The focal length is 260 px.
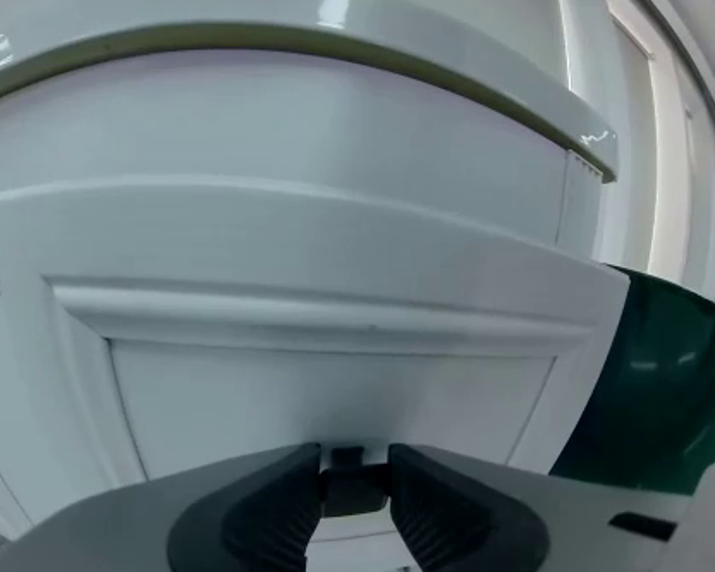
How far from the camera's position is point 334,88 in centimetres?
12.7

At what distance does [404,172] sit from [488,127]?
7.0cm

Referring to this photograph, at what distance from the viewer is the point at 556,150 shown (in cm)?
15.8

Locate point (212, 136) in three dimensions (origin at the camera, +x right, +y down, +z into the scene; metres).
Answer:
(-0.075, -0.081, 0.119)

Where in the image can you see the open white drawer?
(323, 351)

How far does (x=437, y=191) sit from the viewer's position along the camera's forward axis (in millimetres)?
145

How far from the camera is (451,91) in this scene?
13.9 cm

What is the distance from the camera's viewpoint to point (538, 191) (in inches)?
6.28

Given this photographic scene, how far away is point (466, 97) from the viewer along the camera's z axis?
141 mm

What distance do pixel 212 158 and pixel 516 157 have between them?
0.601 ft

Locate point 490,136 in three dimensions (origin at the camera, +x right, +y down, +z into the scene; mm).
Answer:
(84, -97, 147)

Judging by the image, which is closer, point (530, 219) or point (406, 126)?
point (406, 126)

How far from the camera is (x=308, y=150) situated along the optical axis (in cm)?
12.4

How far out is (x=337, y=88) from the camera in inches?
5.02

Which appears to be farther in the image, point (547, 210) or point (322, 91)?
point (547, 210)

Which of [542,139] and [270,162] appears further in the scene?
[542,139]

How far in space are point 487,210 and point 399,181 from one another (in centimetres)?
6.0

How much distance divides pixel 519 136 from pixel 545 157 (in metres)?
0.027
